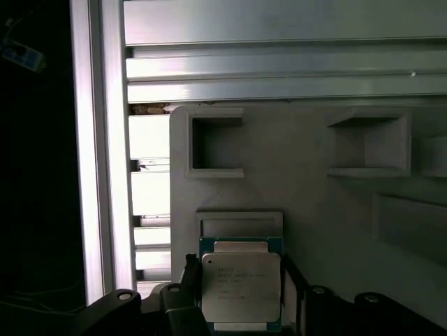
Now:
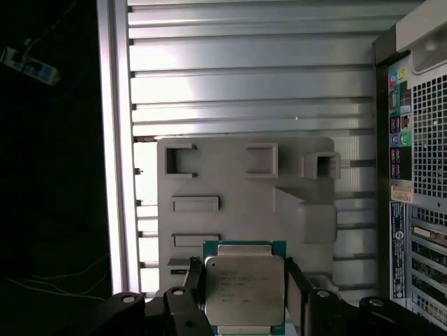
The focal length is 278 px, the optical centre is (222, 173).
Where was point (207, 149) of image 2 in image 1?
[262, 125]
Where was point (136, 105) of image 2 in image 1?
[133, 49]
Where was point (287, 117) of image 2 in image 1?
[396, 73]
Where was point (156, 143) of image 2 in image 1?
[167, 117]
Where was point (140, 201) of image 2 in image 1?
[139, 219]
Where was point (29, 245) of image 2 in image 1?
[11, 256]
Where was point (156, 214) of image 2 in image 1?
[167, 241]
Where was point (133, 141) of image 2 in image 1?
[128, 112]
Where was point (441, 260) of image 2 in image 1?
out of view
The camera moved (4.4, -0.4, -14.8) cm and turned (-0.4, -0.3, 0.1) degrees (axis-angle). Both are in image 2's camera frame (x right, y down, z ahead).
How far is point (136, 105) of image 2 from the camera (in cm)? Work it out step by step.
Match in image 1: (133, 49)
Lens distortion: small
With the camera's turn undone = (133, 49) rotated by (0.4, 0.3, -0.1) degrees = (134, 47)
Shift in y = 47 − 105 = -58 px
Pixels from centre = 47 − 173 = -126 px
Depth = (focal length × move down − pixels from centre × move ahead) / shift = (278 × (-0.4) − (-126) × (-14.8)) / (-58) = (-111.2 − 1864.8) / (-58) = -1976 / (-58) = 34.1 cm
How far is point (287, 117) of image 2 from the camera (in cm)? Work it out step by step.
Match in image 1: (396, 73)
Lens distortion: small
With the camera's turn undone = (396, 73) rotated by (0.4, 0.3, -0.1) degrees = (398, 70)
Shift in x = 398 − 287 = 111 px
Pixels from centre = 398 − 222 = 176 px
Depth = (focal length × move right − pixels from centre × move ahead) / shift = (278 × 4.4 − 176 × (-14.8)) / 111 = (1223.2 − (-2604.8)) / 111 = 3828 / 111 = 34.5 cm
